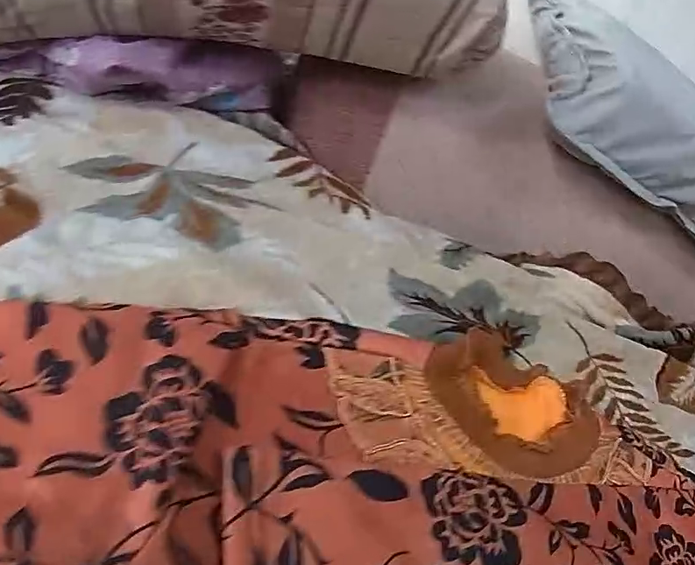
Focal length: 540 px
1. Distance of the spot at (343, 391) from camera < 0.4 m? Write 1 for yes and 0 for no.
1
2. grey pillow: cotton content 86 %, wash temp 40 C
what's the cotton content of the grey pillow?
The grey pillow's cotton content is 86 %.
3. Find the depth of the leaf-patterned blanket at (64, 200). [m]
0.353
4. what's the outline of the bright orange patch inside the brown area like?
It's an irregular, rounded blob with a wavy edge.
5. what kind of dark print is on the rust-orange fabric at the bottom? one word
Floral
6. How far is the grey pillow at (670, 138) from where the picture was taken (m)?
0.472
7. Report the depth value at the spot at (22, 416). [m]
0.210
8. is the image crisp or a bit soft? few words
A bit soft and blurry
